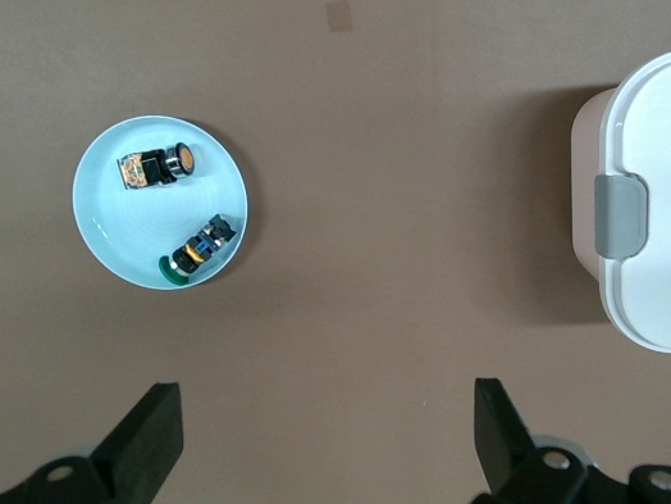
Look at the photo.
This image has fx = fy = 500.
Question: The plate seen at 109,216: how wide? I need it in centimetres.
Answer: 19 centimetres

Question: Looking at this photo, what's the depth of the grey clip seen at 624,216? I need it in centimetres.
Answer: 37 centimetres

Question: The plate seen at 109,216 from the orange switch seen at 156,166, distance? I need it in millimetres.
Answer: 98 millimetres

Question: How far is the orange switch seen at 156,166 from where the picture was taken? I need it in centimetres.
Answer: 50 centimetres

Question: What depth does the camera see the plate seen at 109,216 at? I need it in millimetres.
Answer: 542 millimetres

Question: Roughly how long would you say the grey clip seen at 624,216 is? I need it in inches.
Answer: 3 inches

